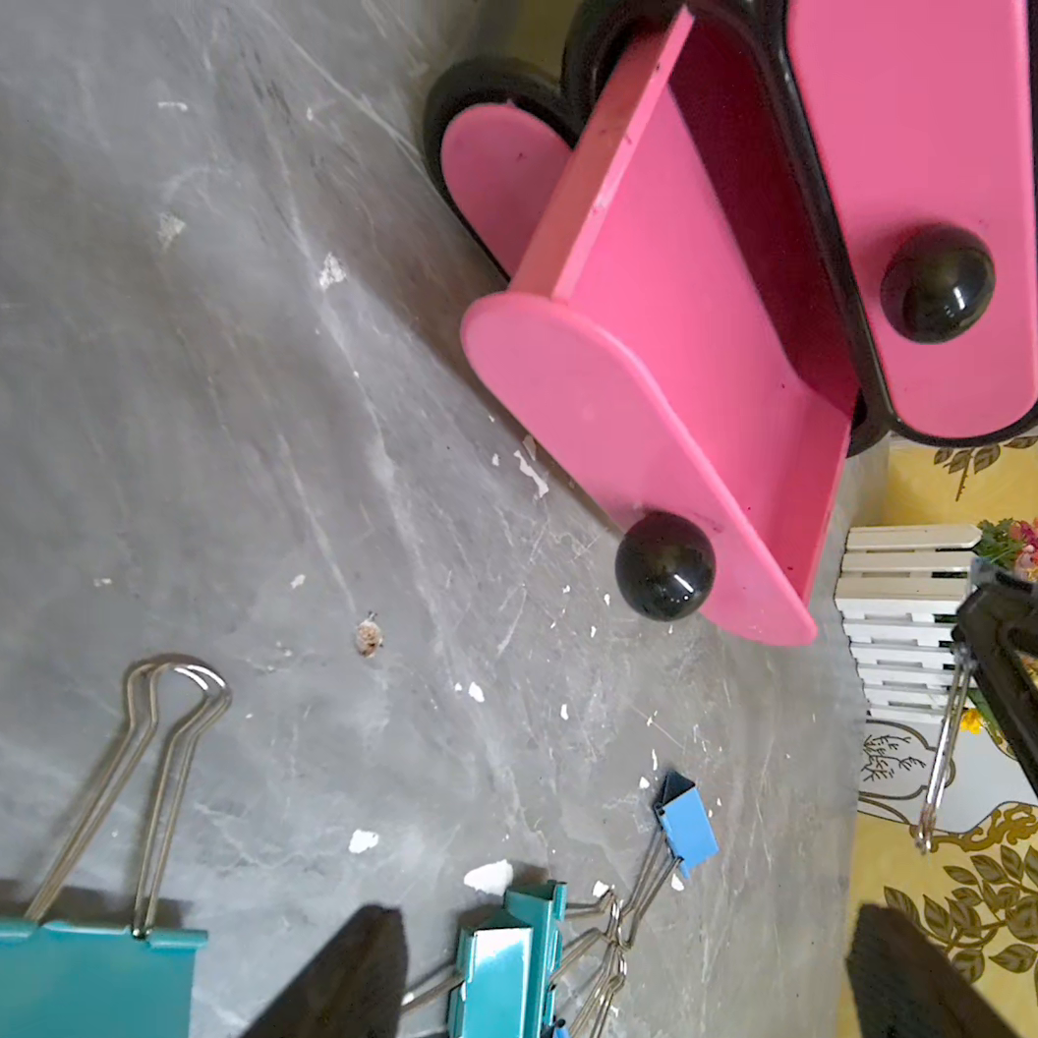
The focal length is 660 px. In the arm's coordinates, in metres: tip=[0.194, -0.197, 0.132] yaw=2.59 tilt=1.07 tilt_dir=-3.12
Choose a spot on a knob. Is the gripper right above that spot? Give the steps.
Knob: at (938, 283)
Spot straight below the gripper: (190, 796)
Error right in the image ≈ 0.123 m
Error up in the image ≈ 0.128 m
Image right, in the arm's axes = (cos(yaw), sin(yaw)) = (cos(2.59), sin(2.59)) = (-0.852, 0.524)
Image up, in the arm's axes = (-sin(yaw), cos(yaw)) = (-0.524, -0.852)
Move = error right × image right + error up × image up = 0.123 × (-0.852, 0.524) + 0.128 × (-0.524, -0.852) = (-0.172, -0.045) m
Goal = tip + move = (0.194, -0.197) + (-0.172, -0.045) = (0.022, -0.242) m
Distance to move = √((-0.172)² + (-0.045)²) = 0.178 m
Lined up (within 0.02 m)? 0.178 ≥ 0.02, so no
